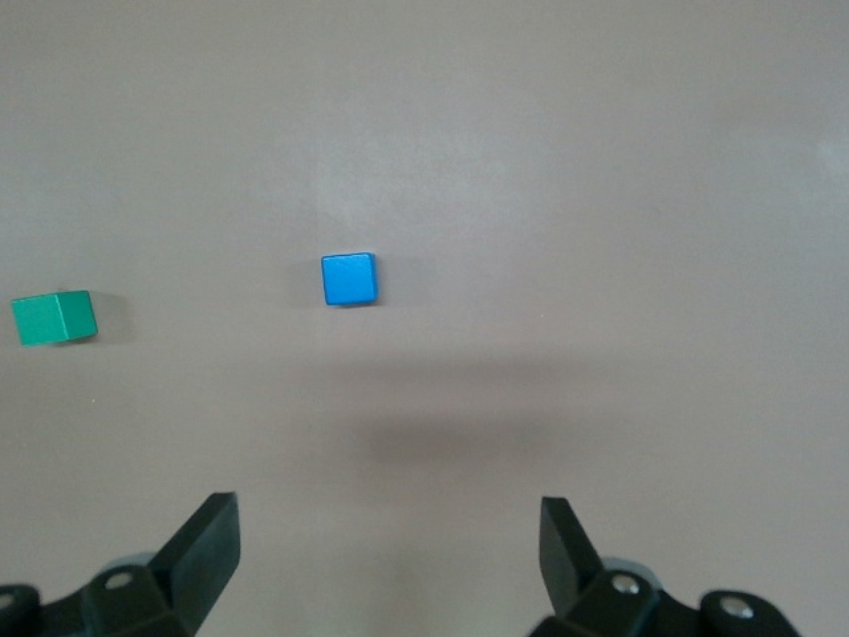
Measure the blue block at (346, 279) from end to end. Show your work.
Physical span ≈ 5.2 cm
Edge pixels: (324, 281), (376, 277)
Apparent span = √((376 - 324)² + (281 - 277)²) = 52 px
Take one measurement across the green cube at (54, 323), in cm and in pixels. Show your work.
Physical span ≈ 5.0 cm
Edge pixels: (50, 293), (58, 342)
Apparent span = √((58 - 50)² + (342 - 293)²) = 50 px
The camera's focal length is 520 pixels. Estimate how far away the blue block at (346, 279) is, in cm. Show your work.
Distance from the camera = focal length · physical span / apparent span = 520 · 5.2 / 52 = 52.0 cm
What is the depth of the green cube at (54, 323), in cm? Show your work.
Distance from the camera = focal length · physical span / apparent span = 520 · 5.0 / 50 = 52.0 cm
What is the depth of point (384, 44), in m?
0.535
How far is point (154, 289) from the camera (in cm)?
56.7
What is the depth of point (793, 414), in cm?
58.5
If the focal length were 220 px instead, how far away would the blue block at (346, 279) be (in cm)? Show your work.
Distance from the camera = focal length · physical span / apparent span = 220 · 5.2 / 52 = 22.0 cm
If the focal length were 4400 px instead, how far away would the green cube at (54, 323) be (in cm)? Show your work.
Distance from the camera = focal length · physical span / apparent span = 4400 · 5.0 / 50 = 440.0 cm
